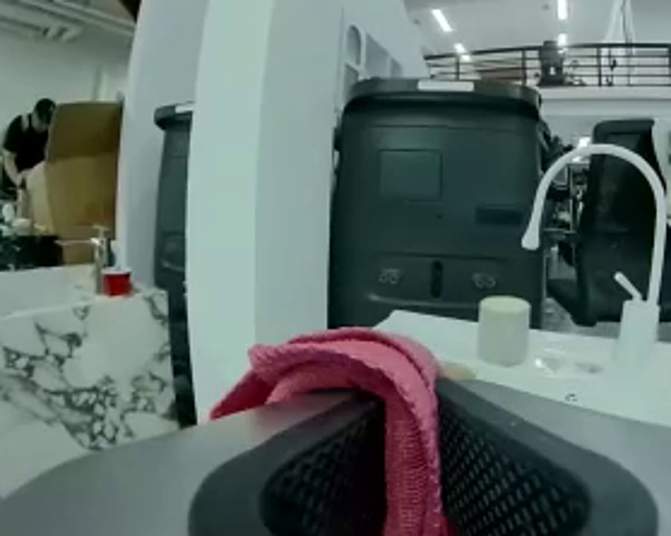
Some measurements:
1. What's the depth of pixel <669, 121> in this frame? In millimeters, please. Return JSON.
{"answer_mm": 655}
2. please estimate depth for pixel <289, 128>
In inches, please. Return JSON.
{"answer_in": 28.1}
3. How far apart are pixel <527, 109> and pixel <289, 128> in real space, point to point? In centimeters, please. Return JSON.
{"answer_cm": 58.8}
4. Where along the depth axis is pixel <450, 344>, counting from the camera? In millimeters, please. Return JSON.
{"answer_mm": 635}
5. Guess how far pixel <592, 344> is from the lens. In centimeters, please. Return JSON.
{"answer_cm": 54.3}
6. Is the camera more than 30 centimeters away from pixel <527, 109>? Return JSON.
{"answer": true}
